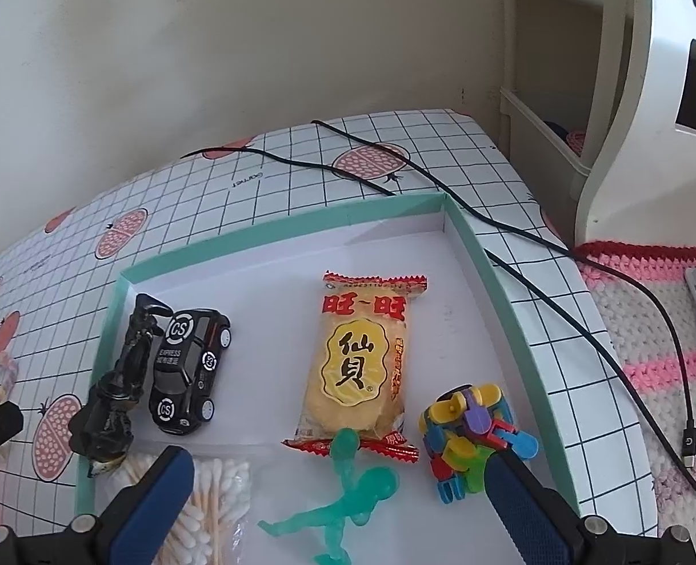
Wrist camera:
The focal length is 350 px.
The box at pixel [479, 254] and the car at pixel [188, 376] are 164 millimeters apart.
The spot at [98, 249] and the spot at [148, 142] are 218 millimeters apart.
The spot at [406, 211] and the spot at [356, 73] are 292 millimeters apart.
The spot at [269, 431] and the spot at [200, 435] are 39 millimeters apart.
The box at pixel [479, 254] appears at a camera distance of 179 millimeters.
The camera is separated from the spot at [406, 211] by 219 millimeters.
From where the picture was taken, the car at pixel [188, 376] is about 159 millimeters away.
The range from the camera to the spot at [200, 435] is 159 millimeters.
